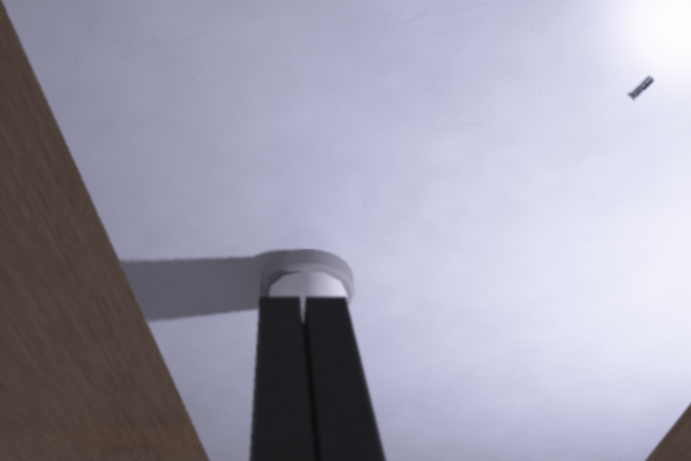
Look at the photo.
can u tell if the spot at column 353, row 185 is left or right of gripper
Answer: right
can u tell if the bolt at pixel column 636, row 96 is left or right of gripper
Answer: right
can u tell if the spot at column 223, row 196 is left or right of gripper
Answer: left
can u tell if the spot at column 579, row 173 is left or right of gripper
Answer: right
